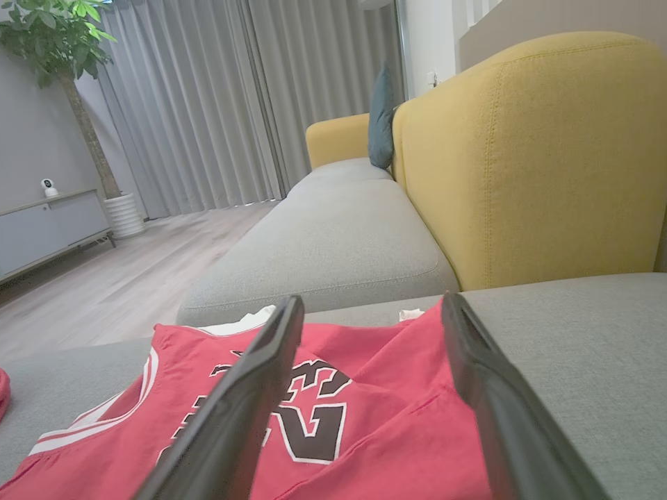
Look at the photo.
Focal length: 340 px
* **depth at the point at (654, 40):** 489 mm.
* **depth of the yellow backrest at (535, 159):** 465 mm.
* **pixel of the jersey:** (381, 417)
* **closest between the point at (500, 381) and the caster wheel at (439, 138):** Not found.
